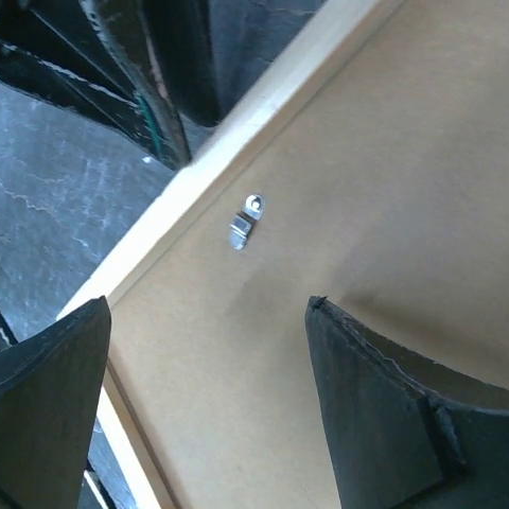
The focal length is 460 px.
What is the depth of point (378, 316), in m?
0.15
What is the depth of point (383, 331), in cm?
15.0
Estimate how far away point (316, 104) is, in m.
0.16
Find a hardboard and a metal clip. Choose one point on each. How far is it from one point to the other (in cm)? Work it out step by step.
Hardboard: at (459, 179), depth ≈ 13.6 cm
Metal clip: at (246, 217), depth ≈ 18.0 cm
Offset across the image ≈ 6.1 cm
Depth offset = 18.0 − 13.6 = 4.4 cm
Distance = √(offset across the image² + depth offset²) = √(6.1² + 4.4²) = 7.5 cm
